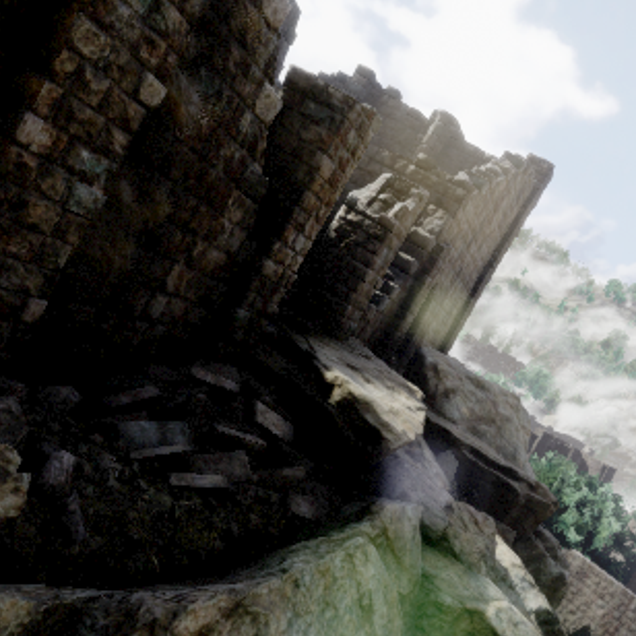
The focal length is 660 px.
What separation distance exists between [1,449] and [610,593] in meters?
34.4

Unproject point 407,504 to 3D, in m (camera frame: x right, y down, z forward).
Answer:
(1.59, 3.23, 10.97)

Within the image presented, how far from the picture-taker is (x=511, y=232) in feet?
96.5

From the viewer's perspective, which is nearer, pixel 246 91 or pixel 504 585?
pixel 246 91

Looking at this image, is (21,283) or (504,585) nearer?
(21,283)

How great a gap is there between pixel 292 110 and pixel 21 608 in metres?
8.97

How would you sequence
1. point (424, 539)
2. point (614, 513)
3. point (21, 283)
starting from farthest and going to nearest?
point (614, 513)
point (424, 539)
point (21, 283)

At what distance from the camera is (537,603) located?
46.2ft

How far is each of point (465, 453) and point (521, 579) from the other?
5061 millimetres

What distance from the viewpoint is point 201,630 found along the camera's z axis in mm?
5558

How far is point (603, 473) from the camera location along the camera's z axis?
65.0 meters

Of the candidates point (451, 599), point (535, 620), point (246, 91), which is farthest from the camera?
point (535, 620)

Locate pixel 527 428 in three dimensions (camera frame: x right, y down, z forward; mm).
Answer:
(8306, 4356, 24582)

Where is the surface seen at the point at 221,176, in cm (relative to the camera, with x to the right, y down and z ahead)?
(-124, -195, 1005)

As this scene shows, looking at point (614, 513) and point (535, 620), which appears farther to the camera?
point (614, 513)

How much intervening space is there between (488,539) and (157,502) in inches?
312

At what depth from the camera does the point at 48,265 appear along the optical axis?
25.2 feet

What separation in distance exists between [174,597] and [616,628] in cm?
3279

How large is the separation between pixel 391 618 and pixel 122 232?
6.01m

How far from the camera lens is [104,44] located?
6926 millimetres

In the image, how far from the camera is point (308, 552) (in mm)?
7557

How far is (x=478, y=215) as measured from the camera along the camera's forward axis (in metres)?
23.9

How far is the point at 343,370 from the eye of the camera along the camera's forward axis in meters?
13.3
